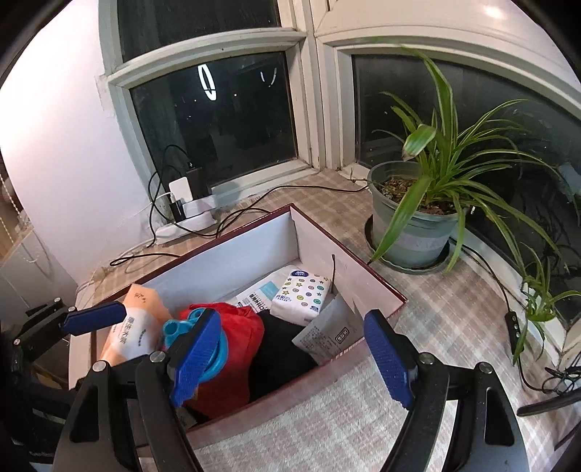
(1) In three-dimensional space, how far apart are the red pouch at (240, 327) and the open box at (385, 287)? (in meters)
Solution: 0.132
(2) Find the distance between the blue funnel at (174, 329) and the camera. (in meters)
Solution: 0.148
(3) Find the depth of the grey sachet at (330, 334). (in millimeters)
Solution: 217
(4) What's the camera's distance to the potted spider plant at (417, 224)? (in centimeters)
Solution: 23.8
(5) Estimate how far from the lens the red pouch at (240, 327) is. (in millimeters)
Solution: 189
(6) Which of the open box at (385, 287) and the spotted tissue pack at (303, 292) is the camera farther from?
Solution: spotted tissue pack
